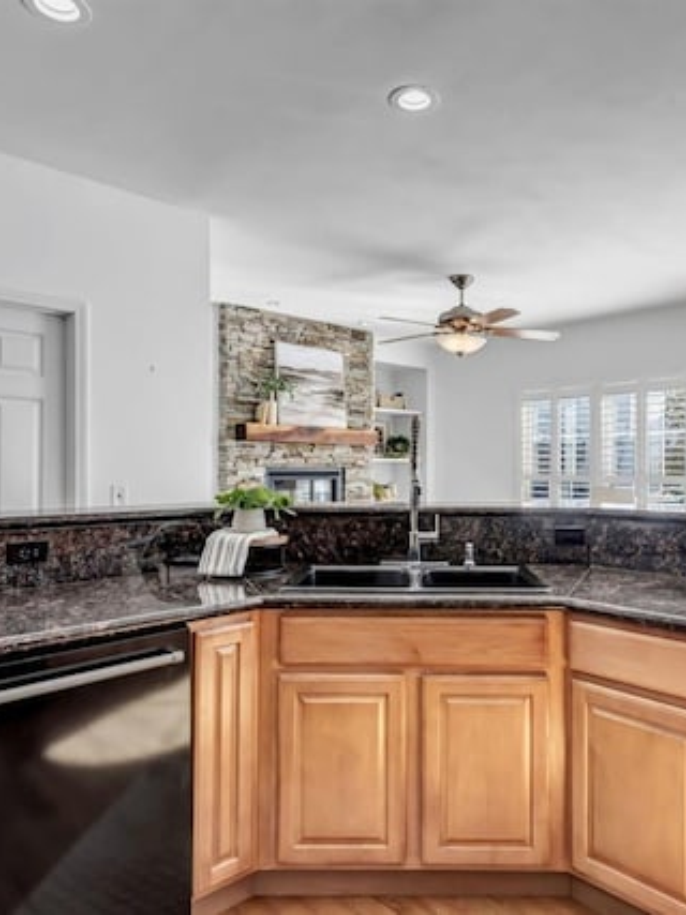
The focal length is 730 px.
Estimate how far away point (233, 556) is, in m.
2.443
